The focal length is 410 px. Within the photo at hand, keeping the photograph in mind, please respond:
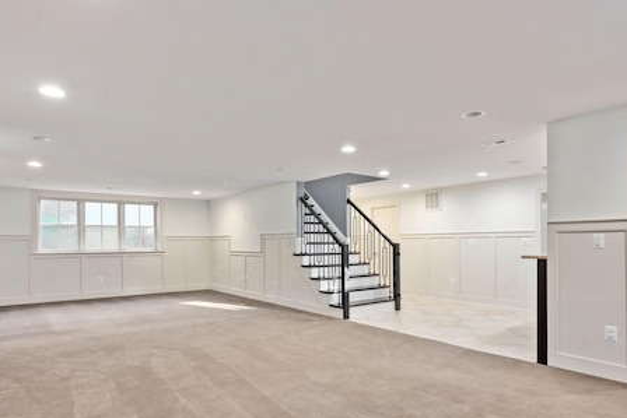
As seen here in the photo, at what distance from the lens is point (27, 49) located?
2.42 m

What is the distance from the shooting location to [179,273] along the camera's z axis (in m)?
10.1

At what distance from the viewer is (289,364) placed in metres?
3.96

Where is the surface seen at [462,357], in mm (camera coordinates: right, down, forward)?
(1555, 1548, 4101)

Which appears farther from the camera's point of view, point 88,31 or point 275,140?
point 275,140

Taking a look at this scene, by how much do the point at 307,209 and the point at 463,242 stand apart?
3.15m

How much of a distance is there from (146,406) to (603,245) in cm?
398

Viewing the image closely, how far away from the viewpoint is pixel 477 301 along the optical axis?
7527 millimetres

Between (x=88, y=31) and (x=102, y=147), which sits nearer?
(x=88, y=31)

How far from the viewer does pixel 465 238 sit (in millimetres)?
7879

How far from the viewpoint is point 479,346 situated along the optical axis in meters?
4.55

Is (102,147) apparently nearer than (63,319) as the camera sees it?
Yes

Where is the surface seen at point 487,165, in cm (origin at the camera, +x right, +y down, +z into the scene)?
(263, -64, 607)

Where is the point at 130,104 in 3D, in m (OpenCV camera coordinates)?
(-1.47, -0.84, 3.37)

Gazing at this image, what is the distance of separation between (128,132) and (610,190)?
179 inches

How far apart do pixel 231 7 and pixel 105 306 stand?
7.39m

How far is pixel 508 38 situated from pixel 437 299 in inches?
259

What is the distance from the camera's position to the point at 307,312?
6919mm

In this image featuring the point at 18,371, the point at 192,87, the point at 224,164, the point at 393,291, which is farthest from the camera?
the point at 393,291

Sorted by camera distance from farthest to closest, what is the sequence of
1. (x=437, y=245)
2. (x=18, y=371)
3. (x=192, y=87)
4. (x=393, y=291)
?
1. (x=437, y=245)
2. (x=393, y=291)
3. (x=18, y=371)
4. (x=192, y=87)

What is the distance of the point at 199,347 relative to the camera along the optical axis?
183 inches

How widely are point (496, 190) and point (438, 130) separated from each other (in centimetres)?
392

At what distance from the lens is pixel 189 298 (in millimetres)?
8810
